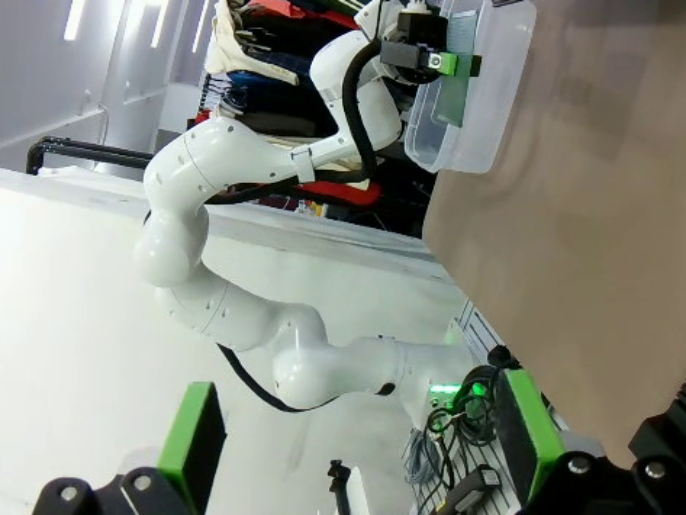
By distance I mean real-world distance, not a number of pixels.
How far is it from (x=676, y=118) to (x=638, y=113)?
6.2 cm

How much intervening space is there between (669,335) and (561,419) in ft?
0.578

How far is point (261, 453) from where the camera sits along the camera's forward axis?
2.317 m

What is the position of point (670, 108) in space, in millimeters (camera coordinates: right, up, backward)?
(322, 144, -430)

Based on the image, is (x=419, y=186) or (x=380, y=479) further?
(x=380, y=479)

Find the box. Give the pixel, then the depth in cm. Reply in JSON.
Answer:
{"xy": [512, 60], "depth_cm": 73.6}

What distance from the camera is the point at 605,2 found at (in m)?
0.550

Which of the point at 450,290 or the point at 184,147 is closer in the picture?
the point at 184,147

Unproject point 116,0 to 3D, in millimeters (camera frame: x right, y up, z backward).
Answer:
(-1693, 1890, -3320)

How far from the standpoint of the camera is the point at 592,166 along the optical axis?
0.552 m

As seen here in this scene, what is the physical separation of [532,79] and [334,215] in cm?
193.2

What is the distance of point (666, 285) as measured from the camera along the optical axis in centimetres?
41.0

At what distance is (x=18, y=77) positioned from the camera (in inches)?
88.37

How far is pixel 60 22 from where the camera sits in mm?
2527

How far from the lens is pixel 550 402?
0.548 m

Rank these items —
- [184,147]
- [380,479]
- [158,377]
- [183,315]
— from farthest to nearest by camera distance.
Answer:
[380,479] > [158,377] > [183,315] > [184,147]

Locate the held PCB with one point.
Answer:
(459, 67)

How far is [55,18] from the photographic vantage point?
8.070 feet

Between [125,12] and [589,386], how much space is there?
165.42 inches
